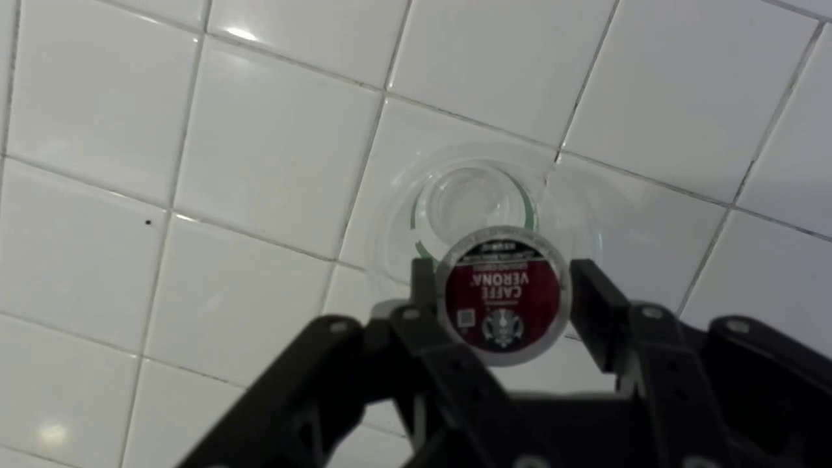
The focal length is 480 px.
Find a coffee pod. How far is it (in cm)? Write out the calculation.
Pixel: (501, 296)
Endpoints: (450, 249), (558, 335)
Span in the image = sqrt((558 - 450)^2 + (335 - 249)^2) = 138 px
Actual span: about 4.9 cm
Depth = focal length * actual span / span in the image = 480 * 4.9 / 138 = 17.0 cm
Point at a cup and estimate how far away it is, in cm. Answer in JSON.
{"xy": [467, 195], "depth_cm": 30.1}
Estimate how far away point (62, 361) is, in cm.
34.8
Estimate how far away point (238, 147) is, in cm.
30.2
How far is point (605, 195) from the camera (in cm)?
29.9
